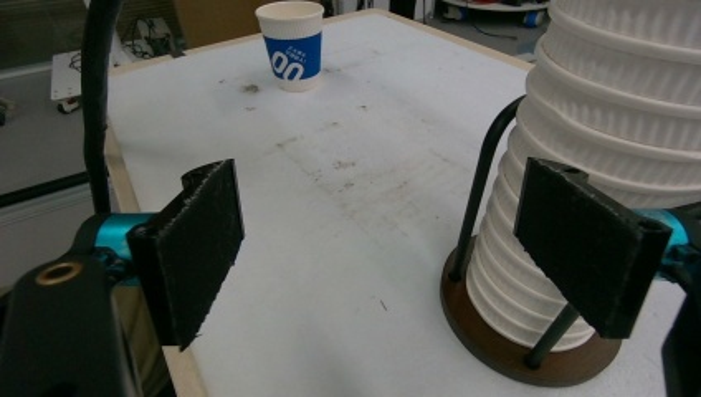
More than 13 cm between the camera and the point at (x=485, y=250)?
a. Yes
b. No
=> a. Yes
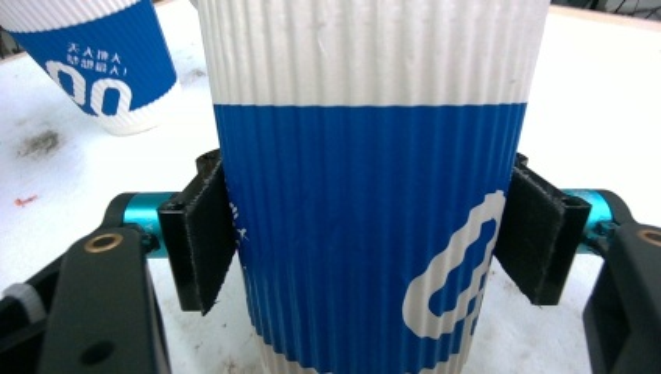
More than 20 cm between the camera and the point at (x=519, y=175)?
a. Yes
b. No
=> b. No
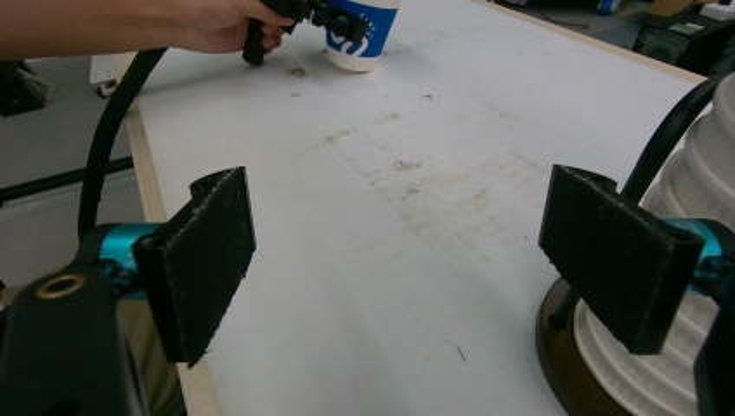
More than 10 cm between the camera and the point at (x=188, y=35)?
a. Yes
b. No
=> a. Yes
